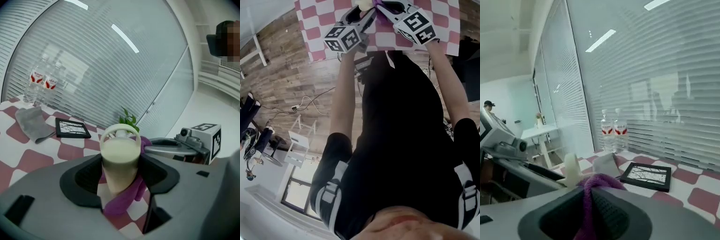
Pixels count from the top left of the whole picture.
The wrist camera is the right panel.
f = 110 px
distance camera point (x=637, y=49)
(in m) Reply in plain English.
The depth is 0.42 m.
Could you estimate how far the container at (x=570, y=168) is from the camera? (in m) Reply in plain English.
0.11 m or so.
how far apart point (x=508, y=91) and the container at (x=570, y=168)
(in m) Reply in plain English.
Straight line: 3.68 m.
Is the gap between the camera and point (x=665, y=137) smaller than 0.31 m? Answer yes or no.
no
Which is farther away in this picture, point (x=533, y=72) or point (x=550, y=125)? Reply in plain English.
Point (x=533, y=72), it's more distant.
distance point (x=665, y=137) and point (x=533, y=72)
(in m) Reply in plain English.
Estimated: 3.45 m.
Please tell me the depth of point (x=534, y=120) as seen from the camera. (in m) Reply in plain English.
Depth: 2.94 m.
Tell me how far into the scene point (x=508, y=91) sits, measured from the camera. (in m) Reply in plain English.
Approximately 2.49 m.
